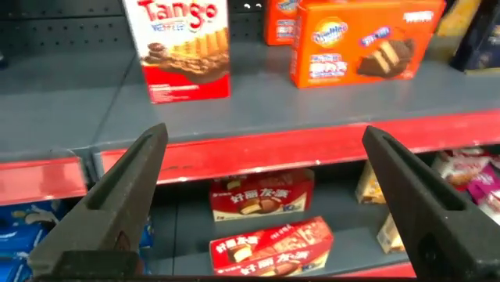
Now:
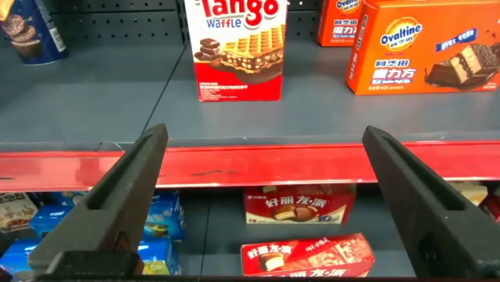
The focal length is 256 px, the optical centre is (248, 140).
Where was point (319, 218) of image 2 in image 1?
[283, 208]
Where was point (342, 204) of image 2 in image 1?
[303, 192]
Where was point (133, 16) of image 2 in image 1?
[78, 22]
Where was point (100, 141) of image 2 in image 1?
[50, 149]
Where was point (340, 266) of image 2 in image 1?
[303, 248]
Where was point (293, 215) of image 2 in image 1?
[258, 207]
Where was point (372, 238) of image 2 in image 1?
[330, 219]
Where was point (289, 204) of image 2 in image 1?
[253, 197]
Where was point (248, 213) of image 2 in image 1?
[215, 211]
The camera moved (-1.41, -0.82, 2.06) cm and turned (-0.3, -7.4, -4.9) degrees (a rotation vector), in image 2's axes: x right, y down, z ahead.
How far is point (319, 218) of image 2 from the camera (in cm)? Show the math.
In image 1: (283, 208)
Lens distortion: small
With the camera's turn undone = (283, 208) rotated by (0.3, 7.4, 4.9) degrees = (311, 212)
Shift in x = 311 - 319 = -8 px, too small to triangulate
Estimated depth ~ 62.4 cm
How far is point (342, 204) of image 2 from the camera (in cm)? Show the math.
In image 1: (303, 192)
Lens distortion: small
With the camera's turn undone = (303, 192) rotated by (0.3, 7.4, 4.9) degrees = (334, 199)
Shift in x = 334 - 342 = -8 px, too small to triangulate
Estimated depth ~ 59.7 cm
